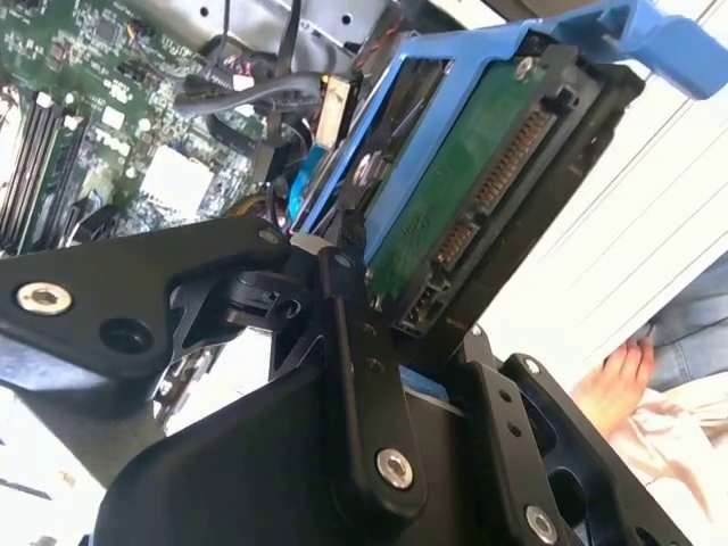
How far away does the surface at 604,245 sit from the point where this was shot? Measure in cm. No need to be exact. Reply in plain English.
Looks like 41 centimetres.
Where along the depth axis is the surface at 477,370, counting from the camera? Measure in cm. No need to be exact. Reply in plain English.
Roughly 10 centimetres from the viewpoint.
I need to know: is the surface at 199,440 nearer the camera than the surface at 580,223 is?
Yes
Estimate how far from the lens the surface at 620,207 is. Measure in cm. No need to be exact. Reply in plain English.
40 centimetres from the camera.
